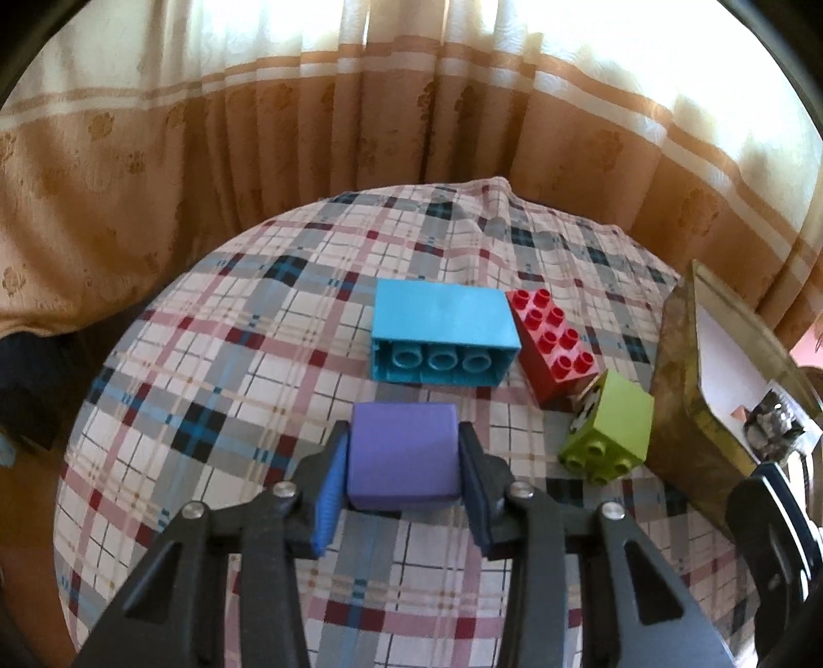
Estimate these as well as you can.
the turquoise hollow brick at column 442, row 334 width across = 6.3 centimeters
camera-to-lime-green cube brick at column 609, row 431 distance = 10.4 centimeters
farther target (the purple smooth-sided plastic block at column 403, row 454, the plaid-clothed counter at column 206, row 359) = The plaid-clothed counter
depth of the red studded brick at column 553, row 342 = 14.2 centimeters
